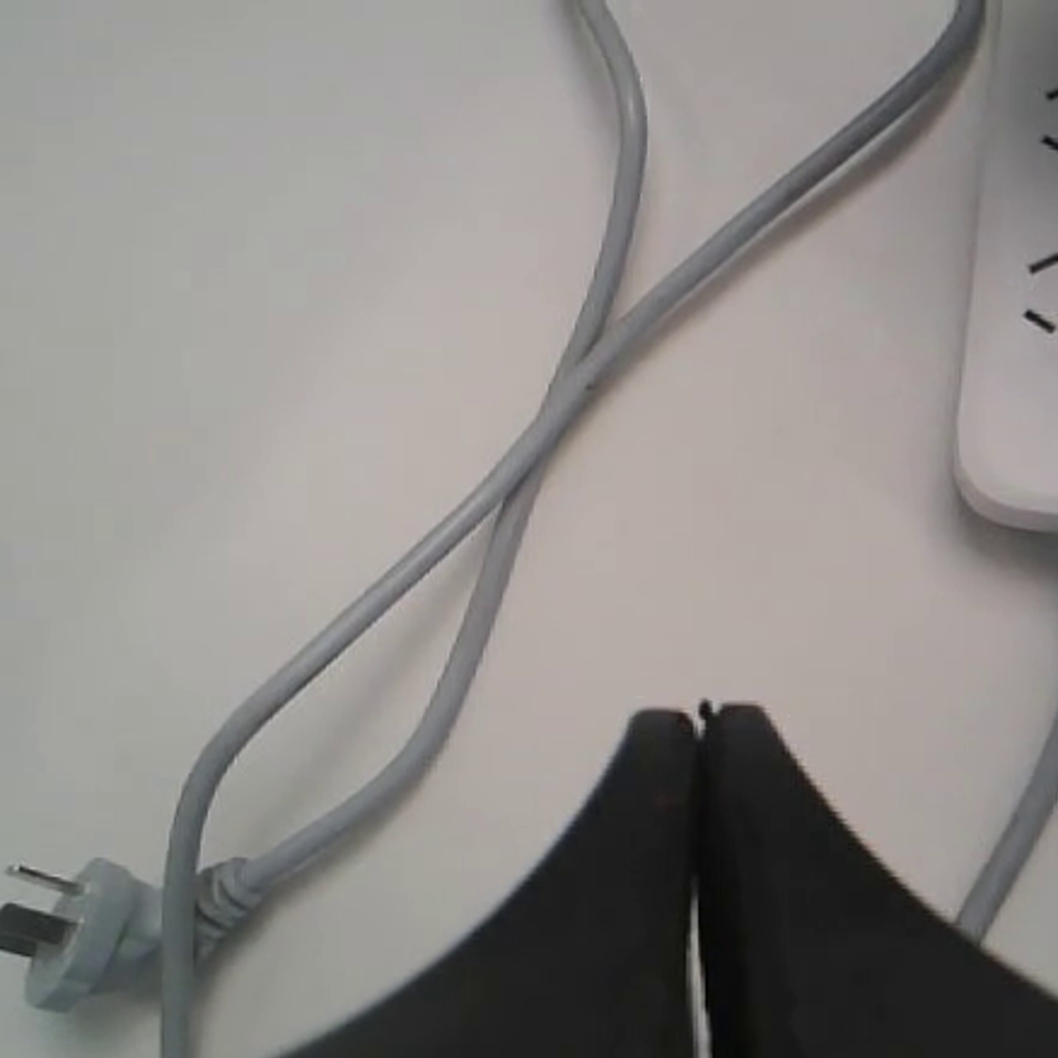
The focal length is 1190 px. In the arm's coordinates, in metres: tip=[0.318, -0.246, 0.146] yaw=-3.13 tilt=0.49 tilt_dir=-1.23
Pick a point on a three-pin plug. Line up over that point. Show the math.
Three-pin plug: at (54, 928)
Spot straight below the gripper: (815, 731)
Error right in the picture: about -0.182 m
Error up in the picture: about -0.048 m
Picture right, in the arm's axes = (cos(yaw), sin(yaw)) = (cos(-3.13), sin(-3.13)) = (-1.000, -0.012)
Picture up, in the arm's axes = (-sin(yaw), cos(yaw)) = (0.012, -1.000)
Move = error right * picture right + error up * picture up = -0.182 * (-1.000, -0.012) + (-0.048) * (0.012, -1.000) = (0.181, 0.050) m
New position = tip + move = (0.318, -0.246) + (0.181, 0.050) = (0.499, -0.196) m
Distance to move = sqrt(0.181^2 + 0.050^2) = 0.188 m
Lined up before the move (within 0.02 m)? 0.188 >= 0.02, so no
